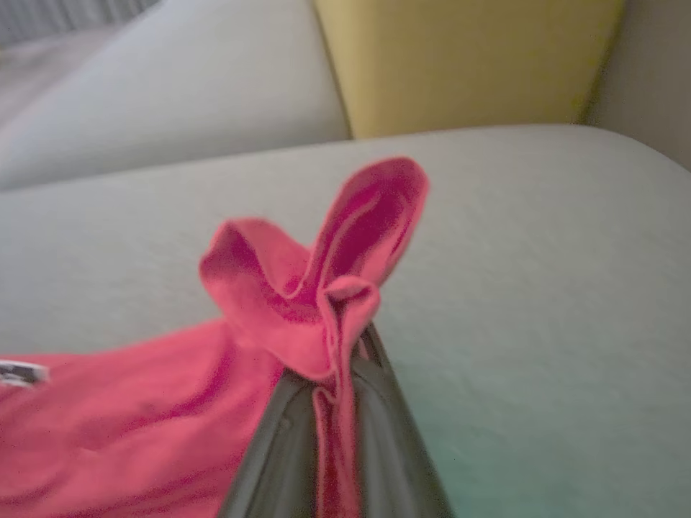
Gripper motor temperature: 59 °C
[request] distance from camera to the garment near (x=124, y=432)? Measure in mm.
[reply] 144 mm.
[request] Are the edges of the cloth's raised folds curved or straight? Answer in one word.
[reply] Curved
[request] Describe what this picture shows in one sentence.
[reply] A gripper pinches a bunched-up pinkish-red piece of fabric above a pale, soft-looking surface, with a yellow cushion-like object behind it.
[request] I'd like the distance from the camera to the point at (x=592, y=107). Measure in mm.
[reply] 512 mm.
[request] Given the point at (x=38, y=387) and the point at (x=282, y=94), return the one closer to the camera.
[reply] The point at (x=38, y=387).
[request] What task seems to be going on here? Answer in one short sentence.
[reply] The gripper seems to be picking up or moving a piece of cloth.
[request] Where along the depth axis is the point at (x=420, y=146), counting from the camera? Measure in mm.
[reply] 354 mm.
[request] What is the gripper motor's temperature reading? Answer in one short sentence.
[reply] The gripper motor temperature reads 59 °C.
